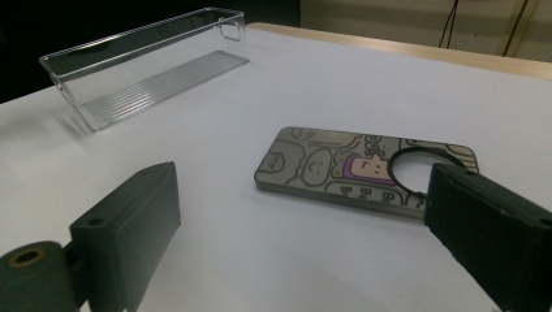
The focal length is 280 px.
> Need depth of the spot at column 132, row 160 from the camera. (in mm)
286 millimetres, roughly.
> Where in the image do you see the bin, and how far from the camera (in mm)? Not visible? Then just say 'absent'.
column 147, row 61, 348 millimetres
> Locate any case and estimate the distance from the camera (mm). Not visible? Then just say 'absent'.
column 365, row 170, 219 millimetres
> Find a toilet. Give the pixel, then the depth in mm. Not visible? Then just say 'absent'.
absent
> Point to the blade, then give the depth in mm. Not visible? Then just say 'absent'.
absent
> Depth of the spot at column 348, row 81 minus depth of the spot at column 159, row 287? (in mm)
Around 187 millimetres deeper.
